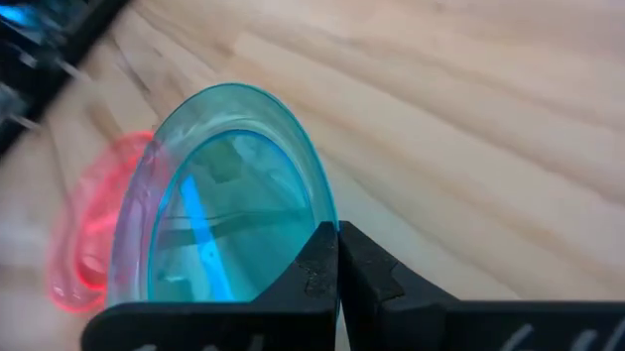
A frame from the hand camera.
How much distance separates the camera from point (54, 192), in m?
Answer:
about 0.377 meters
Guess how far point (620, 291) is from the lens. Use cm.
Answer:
about 12.0 centimeters
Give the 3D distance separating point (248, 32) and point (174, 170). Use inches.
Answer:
about 7.5 inches
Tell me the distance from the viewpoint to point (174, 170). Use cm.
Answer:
about 18.3 centimeters
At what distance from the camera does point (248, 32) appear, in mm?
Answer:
about 315 millimeters
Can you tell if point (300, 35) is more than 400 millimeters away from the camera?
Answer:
nope
